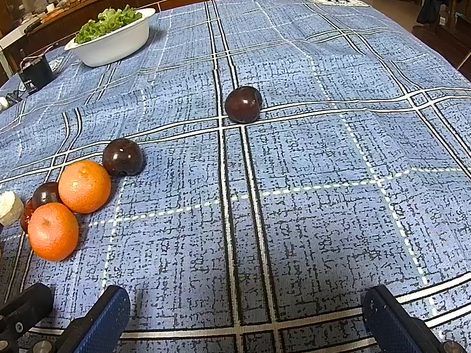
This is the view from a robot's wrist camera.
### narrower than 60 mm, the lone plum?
Yes.

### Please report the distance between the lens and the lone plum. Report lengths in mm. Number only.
189

